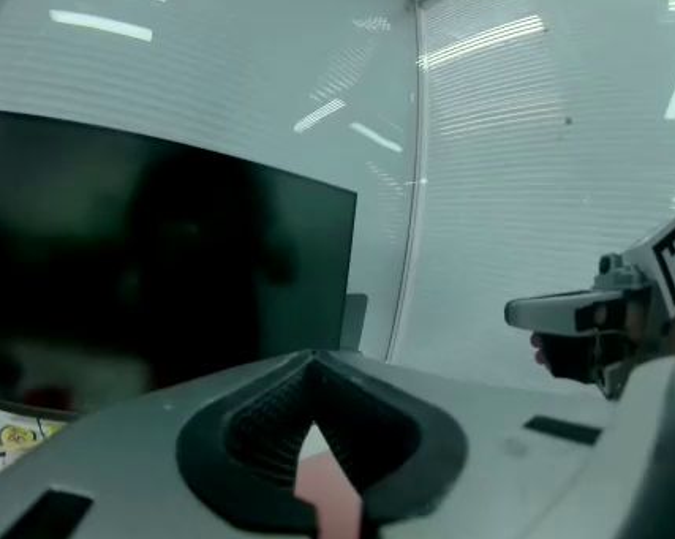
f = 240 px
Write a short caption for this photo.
Gripper view of a dark screen by glass panels
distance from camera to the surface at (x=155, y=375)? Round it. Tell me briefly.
Around 23 cm.
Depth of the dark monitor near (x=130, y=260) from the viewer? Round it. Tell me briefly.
Roughly 20 cm from the viewpoint.
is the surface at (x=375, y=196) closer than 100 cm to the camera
Yes
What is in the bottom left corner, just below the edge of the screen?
Something with a colourful yellow and white print
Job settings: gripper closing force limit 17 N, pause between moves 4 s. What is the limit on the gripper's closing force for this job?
The gripper's closing force is limited to 17 N.
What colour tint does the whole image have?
A cool, greenish tint
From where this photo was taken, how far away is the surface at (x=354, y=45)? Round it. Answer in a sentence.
The depth is 54 cm.
